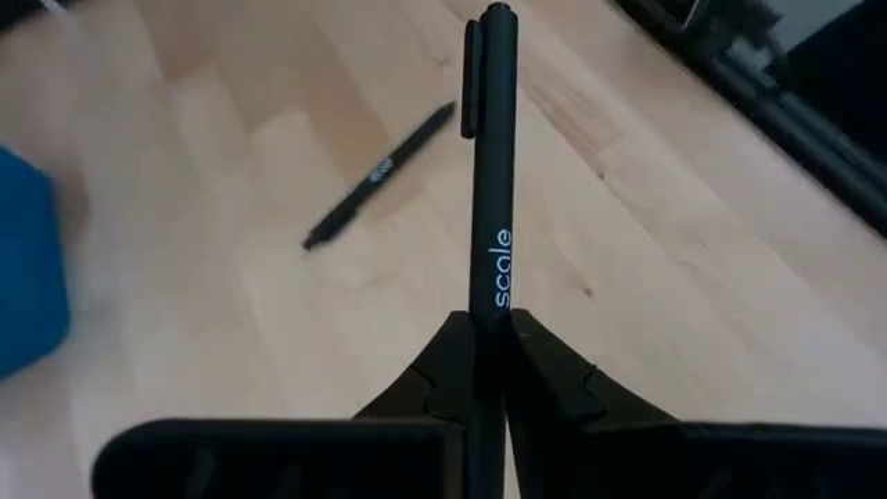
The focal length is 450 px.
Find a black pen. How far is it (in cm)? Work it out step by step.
Position in the image: (334, 222)
Edges: (306, 249), (454, 104)
Size in pixels = √((454 - 306)² + (249 - 104)²) = 207 px
Actual size ≈ 14.4 cm
Depth = focal length × actual size / size in pixels = 450 × 14.4 / 207 = 31.3 cm
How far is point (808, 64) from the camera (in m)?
0.28
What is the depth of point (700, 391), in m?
0.23
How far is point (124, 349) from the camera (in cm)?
30.7
